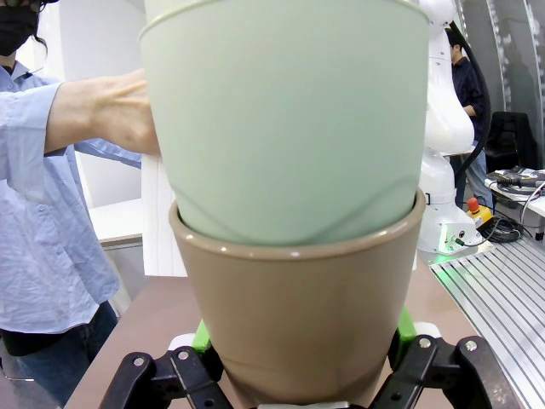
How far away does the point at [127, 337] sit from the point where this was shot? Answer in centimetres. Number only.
48.3
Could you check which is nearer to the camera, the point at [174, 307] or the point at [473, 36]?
point at [174, 307]
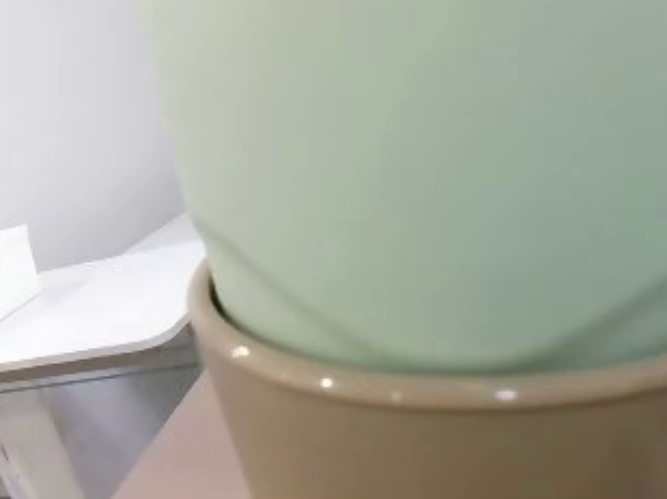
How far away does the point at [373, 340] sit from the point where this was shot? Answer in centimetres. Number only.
6.8
